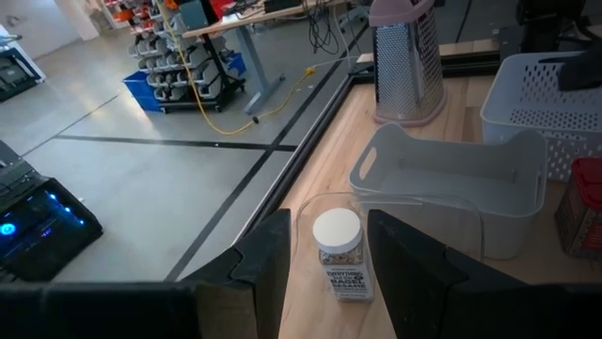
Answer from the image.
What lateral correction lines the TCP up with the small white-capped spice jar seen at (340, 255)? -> 24 millimeters to the right.
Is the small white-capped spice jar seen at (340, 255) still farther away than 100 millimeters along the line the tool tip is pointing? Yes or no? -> Yes
